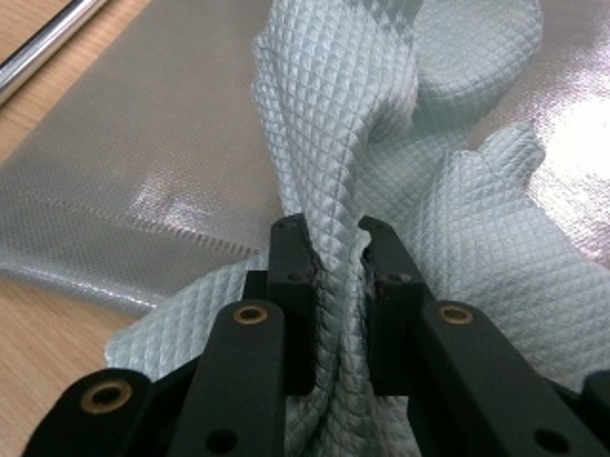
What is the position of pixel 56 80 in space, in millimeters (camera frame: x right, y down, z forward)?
(-102, -61, 167)

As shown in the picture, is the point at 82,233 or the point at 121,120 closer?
the point at 82,233

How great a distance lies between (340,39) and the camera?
0.09 m

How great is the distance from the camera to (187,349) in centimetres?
7.7

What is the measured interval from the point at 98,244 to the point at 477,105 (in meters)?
0.12

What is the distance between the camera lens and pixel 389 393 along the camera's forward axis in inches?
2.96

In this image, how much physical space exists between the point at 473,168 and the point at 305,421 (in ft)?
0.24

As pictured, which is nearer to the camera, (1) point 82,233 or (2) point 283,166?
(2) point 283,166

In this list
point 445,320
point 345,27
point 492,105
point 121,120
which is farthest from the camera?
point 121,120

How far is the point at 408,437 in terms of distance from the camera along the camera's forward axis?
0.07 metres

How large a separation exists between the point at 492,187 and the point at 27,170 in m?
0.15

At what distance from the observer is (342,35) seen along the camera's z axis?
0.09 m

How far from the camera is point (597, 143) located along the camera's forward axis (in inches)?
5.92

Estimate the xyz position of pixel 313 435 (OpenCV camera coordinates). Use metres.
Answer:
(0.002, 0.038, 0.077)

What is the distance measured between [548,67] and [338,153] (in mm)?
140

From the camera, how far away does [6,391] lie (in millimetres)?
101

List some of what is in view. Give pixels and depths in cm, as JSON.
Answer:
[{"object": "cloth", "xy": [466, 250], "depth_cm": 9.6}]

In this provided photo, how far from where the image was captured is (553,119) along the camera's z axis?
0.15m
